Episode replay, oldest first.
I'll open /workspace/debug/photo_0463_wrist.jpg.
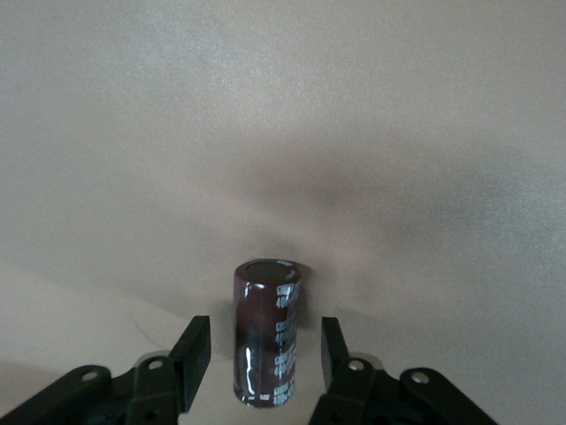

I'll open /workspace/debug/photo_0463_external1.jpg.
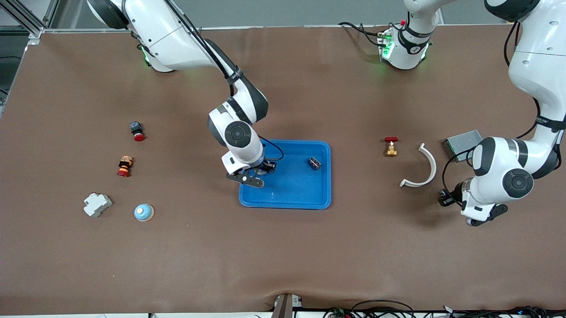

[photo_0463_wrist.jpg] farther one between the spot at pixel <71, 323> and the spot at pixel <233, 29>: the spot at pixel <71, 323>
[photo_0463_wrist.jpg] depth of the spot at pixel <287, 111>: 14.9 cm
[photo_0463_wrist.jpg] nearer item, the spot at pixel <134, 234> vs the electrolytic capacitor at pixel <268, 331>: the electrolytic capacitor at pixel <268, 331>
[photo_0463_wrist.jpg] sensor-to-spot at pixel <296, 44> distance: 14.3 cm
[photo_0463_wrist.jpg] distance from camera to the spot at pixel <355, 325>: 16.9 cm
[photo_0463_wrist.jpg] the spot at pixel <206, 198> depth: 16.3 cm
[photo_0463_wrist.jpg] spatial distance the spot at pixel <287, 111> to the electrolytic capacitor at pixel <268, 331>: 9.4 cm
